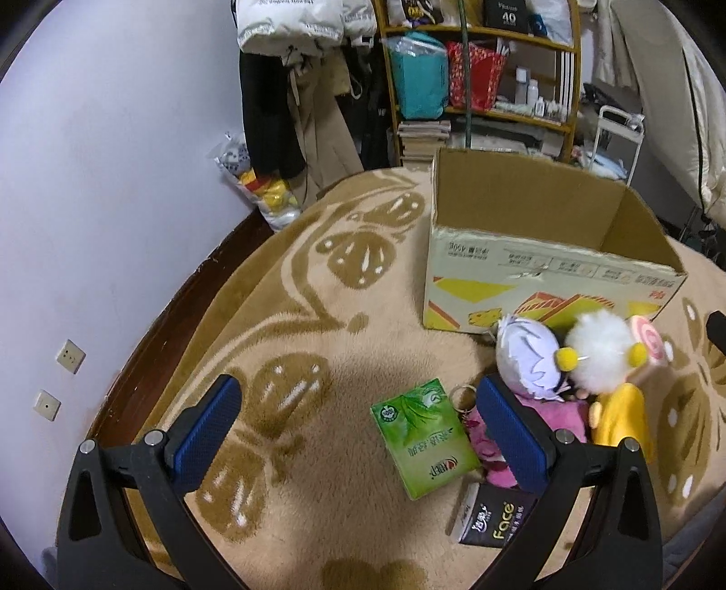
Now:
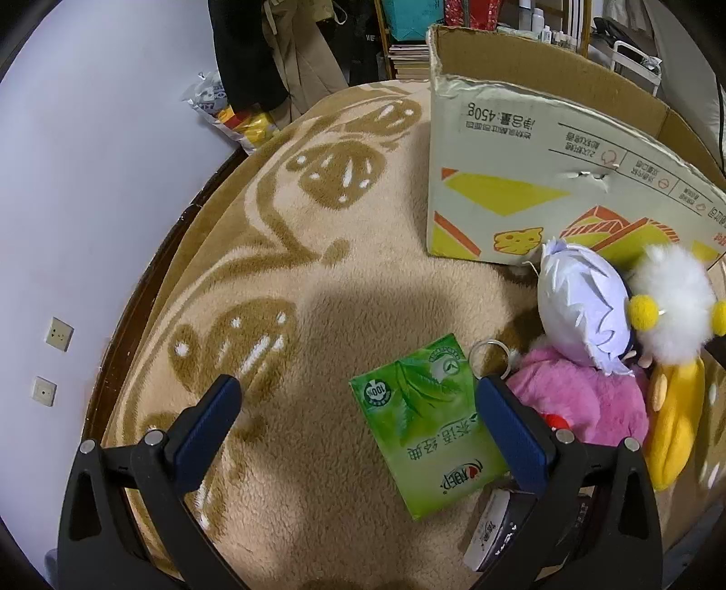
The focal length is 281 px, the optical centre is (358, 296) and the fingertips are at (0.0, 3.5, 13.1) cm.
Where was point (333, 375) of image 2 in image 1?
[356, 408]
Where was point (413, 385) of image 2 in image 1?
[411, 409]
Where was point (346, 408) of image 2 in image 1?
[365, 430]
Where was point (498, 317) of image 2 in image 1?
[472, 369]
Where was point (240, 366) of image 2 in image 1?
[282, 401]
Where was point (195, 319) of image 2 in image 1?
[245, 365]
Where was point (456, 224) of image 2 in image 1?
[443, 309]
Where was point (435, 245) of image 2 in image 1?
[429, 321]
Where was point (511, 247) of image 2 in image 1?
[480, 321]
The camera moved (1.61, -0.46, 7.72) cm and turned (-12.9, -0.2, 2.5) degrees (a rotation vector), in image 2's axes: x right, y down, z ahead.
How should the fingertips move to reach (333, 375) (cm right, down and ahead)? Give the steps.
Same point in image 1: (356, 408)
Lens distortion: too large to triangulate
Depth ≈ 15.6 cm
Right of the camera ≈ -1.5 cm
Down from the camera ≈ 4.5 cm
From the fingertips = (right, down, depth) - fingertips = (-1.5, 4.5, 15.6) - (0.0, 3.5, 13.1) = (-1.5, 1.0, 2.5) cm
Would closing now pinch that exact spot? no
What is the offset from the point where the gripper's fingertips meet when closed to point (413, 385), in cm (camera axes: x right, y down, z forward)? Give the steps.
Same point in image 1: (411, 409)
Lens distortion: too large to triangulate
Depth ≈ 11.5 cm
Right of the camera ≈ 2.4 cm
Down from the camera ≈ 3.8 cm
From the fingertips = (right, down, depth) - fingertips = (2.4, 3.8, 11.5) - (0.0, 3.5, 13.1) = (2.4, 0.3, -1.6) cm
Would closing now pinch that exact spot? maybe
